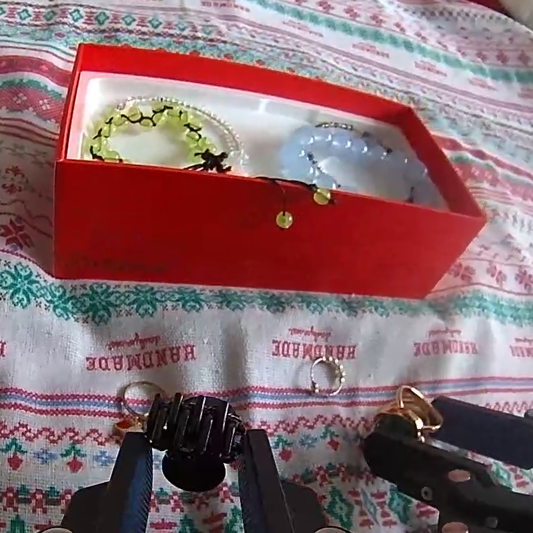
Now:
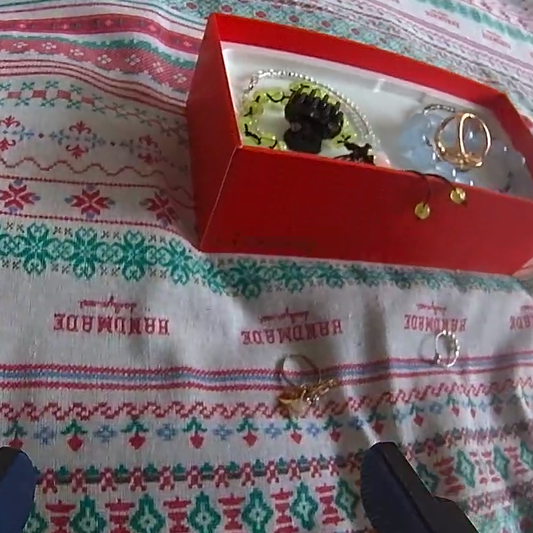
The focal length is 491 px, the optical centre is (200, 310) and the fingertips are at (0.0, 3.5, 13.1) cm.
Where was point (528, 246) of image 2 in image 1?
[433, 262]
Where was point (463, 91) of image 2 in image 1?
[362, 107]
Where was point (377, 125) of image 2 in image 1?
[251, 142]
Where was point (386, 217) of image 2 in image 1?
[245, 231]
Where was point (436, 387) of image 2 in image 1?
[311, 418]
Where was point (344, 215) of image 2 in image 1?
[194, 231]
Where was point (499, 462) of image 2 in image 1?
[396, 503]
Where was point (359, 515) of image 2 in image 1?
out of view
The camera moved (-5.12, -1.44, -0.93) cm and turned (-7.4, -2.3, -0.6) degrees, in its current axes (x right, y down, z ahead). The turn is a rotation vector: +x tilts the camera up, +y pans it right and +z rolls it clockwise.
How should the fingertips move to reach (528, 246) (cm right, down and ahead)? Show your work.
Same point in image 1: (433, 262)
Lens distortion: too large to triangulate
Depth by eye ≈ 20.8 cm
Right of the camera ≈ 16.7 cm
Down from the camera ≈ -3.3 cm
Offset = (right, down, depth) - fingertips = (16.7, -3.3, 20.8) - (0.0, 3.5, 13.1) = (16.7, -6.8, 7.7) cm
Would the fingertips close on that exact spot? no
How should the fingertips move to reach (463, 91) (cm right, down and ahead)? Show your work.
Same point in image 1: (362, 107)
Lens distortion: too large to triangulate
Depth by eye ≈ 22.7 cm
Right of the camera ≈ 14.8 cm
Down from the camera ≈ -12.4 cm
Offset = (right, down, depth) - fingertips = (14.8, -12.4, 22.7) - (0.0, 3.5, 13.1) = (14.8, -15.9, 9.6) cm
Would the fingertips close on that exact spot? no
